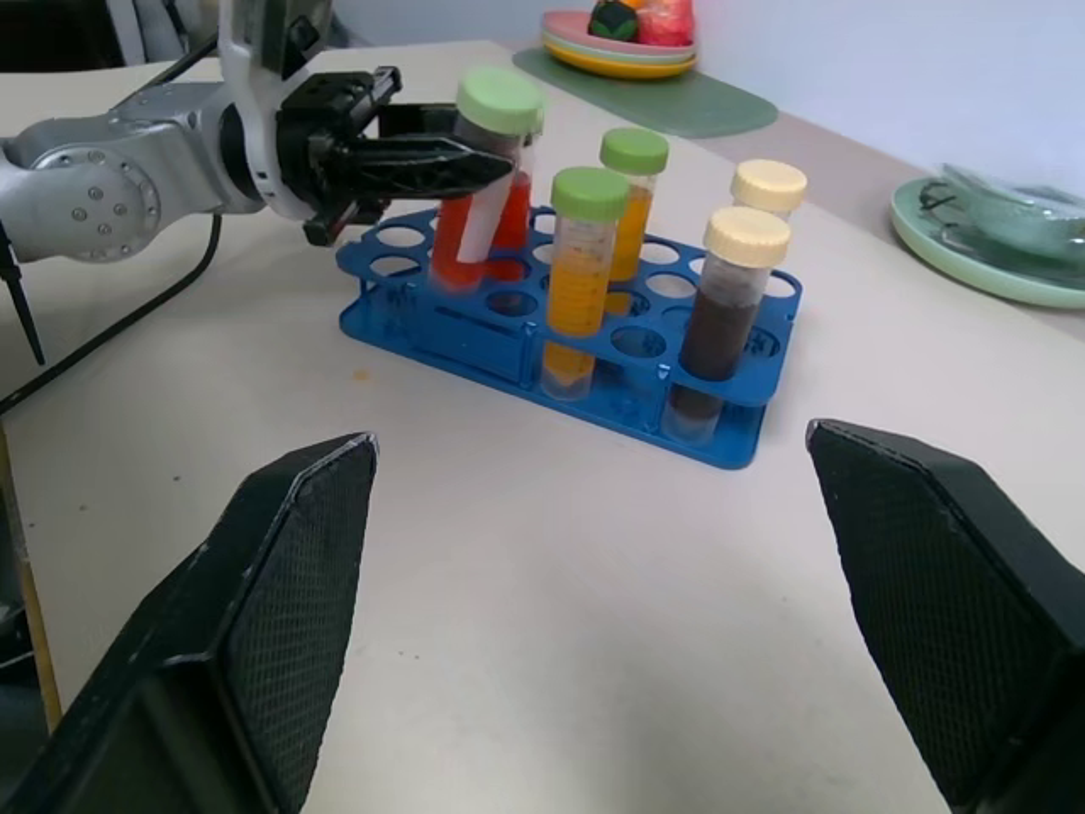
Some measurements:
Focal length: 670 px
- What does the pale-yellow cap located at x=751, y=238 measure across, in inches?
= 1.2
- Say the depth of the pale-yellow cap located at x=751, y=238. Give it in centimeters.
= 24.9
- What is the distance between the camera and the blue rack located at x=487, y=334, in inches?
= 13.3
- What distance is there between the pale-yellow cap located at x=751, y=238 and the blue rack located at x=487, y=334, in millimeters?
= 140
